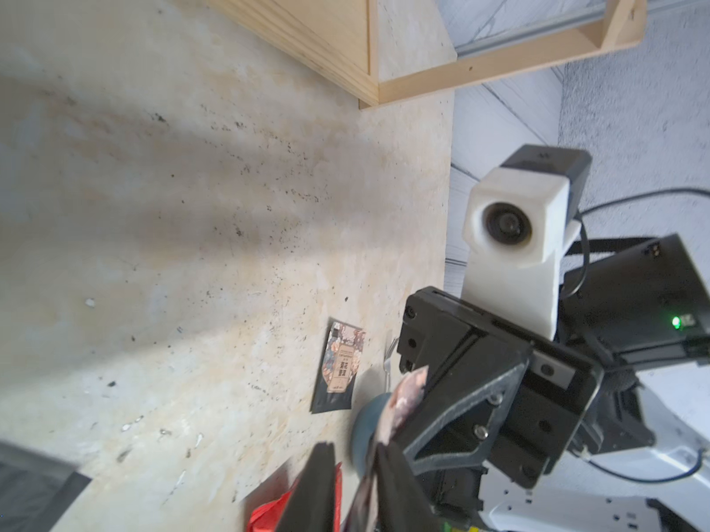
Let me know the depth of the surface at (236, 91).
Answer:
0.197 m
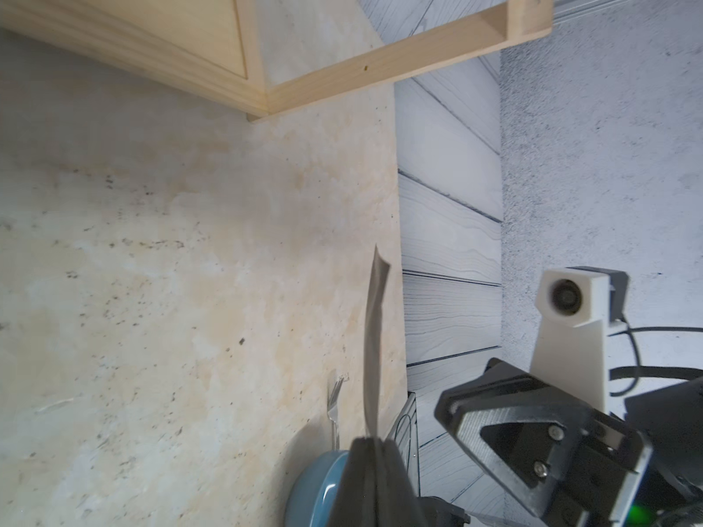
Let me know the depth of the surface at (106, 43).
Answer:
0.156 m
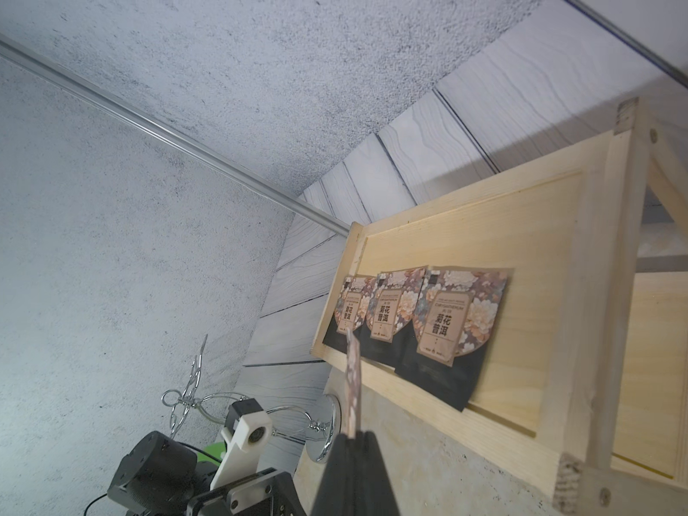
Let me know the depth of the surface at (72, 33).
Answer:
0.493 m
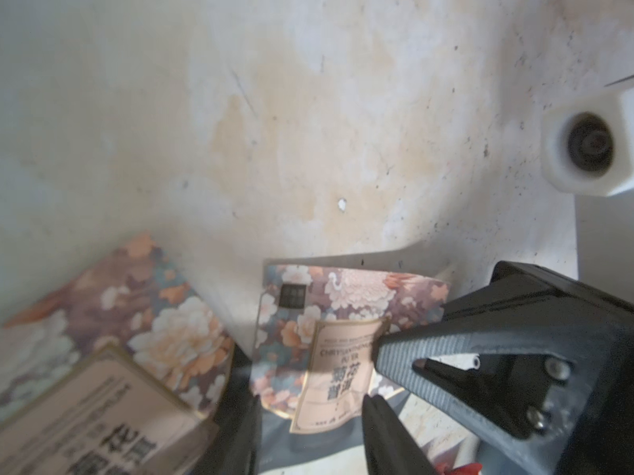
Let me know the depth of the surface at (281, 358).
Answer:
0.093 m
